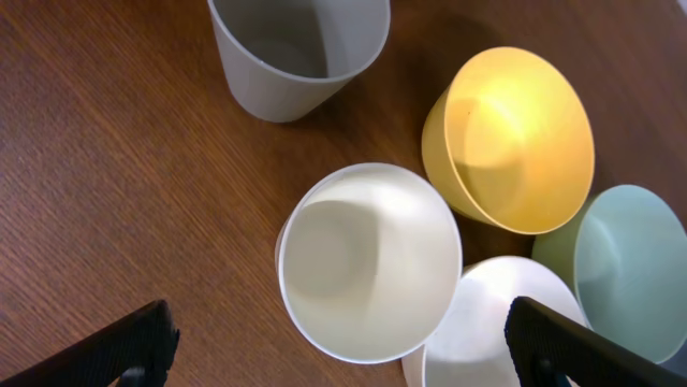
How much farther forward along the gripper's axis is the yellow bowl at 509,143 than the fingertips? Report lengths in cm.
18.9 cm
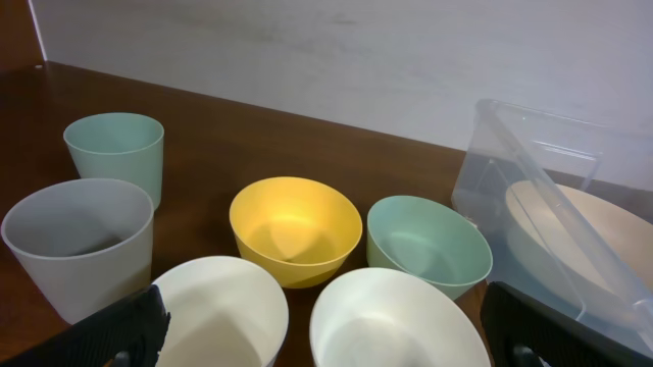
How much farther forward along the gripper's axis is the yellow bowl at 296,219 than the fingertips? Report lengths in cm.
23.5 cm
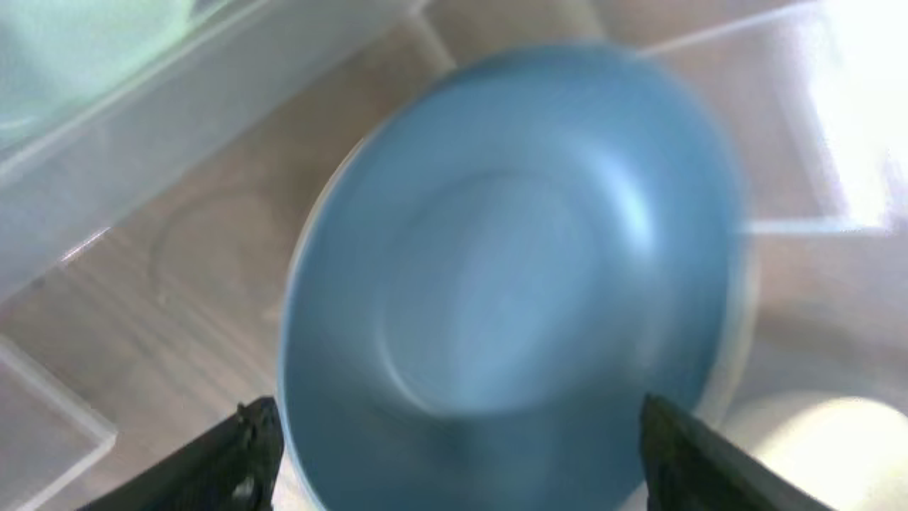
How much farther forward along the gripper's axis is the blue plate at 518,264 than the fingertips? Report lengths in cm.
11.9 cm
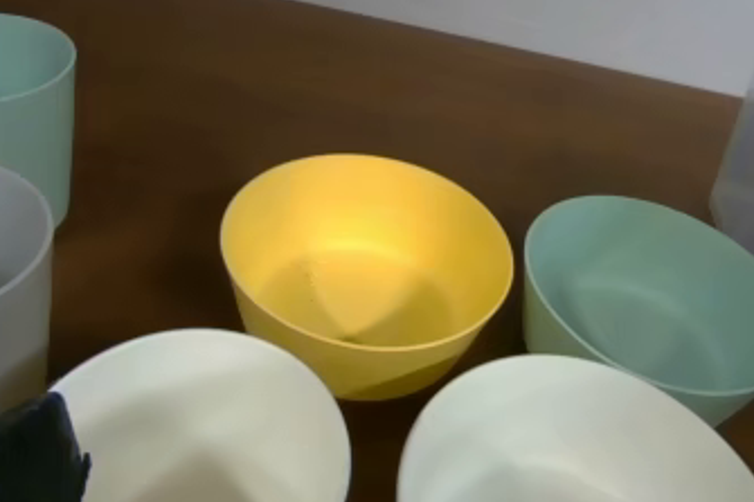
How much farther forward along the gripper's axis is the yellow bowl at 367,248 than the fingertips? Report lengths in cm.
23.5 cm
